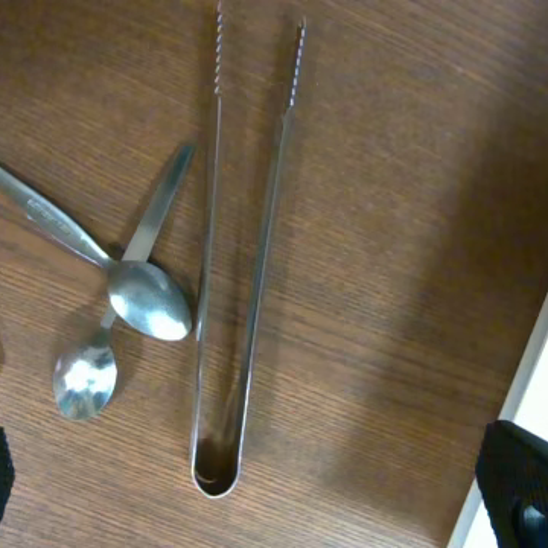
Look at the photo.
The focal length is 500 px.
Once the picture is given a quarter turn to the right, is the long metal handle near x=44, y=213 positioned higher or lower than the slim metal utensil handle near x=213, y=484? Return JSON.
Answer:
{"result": "higher"}
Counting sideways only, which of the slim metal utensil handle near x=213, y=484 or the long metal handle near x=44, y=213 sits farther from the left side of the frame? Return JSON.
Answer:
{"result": "the slim metal utensil handle"}
